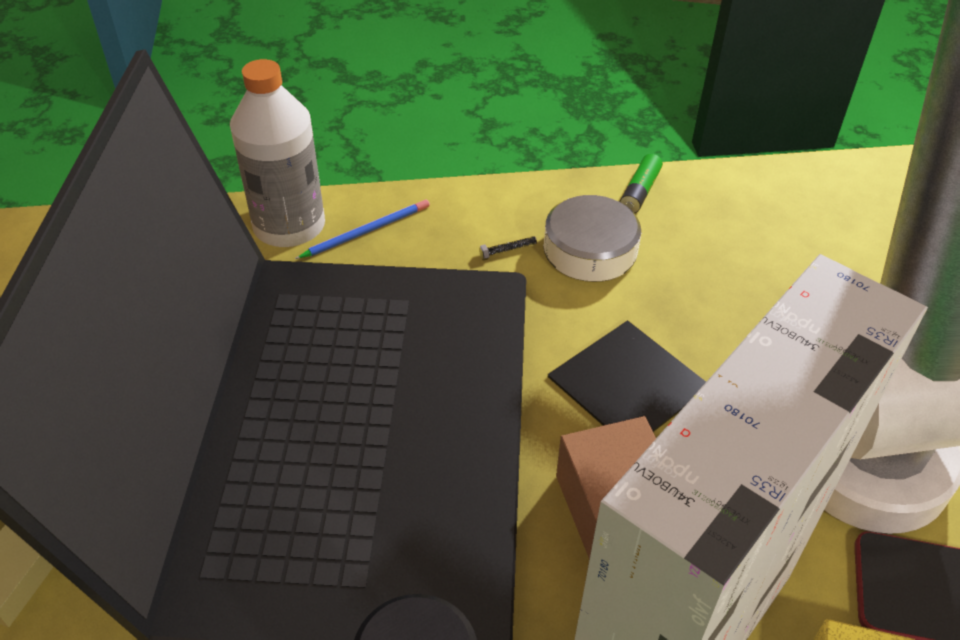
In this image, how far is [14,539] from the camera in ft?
2.125

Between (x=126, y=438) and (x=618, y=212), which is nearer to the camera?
(x=126, y=438)

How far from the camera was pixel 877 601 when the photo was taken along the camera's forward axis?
0.638m

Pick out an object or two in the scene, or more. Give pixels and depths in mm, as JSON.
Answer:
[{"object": "bolt", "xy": [505, 247], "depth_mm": 866}, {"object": "pen", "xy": [364, 229], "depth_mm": 884}]

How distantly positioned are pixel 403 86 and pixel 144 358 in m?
1.637

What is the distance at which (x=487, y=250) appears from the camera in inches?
33.80

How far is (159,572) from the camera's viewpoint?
632mm

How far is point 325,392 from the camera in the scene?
0.747 m

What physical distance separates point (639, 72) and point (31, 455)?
1925 mm

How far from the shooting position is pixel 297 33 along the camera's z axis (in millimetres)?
2333

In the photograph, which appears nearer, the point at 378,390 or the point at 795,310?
the point at 795,310

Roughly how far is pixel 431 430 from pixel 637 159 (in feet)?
4.605

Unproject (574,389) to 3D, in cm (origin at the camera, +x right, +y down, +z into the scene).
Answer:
(7.5, 5.5, 76.3)

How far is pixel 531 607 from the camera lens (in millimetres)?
642

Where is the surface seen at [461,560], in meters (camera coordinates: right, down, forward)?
(-0.013, 0.163, 0.652)

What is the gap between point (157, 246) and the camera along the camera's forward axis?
2.232ft

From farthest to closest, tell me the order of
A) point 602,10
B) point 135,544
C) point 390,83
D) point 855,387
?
point 602,10 → point 390,83 → point 135,544 → point 855,387

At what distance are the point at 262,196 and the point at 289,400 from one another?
197mm
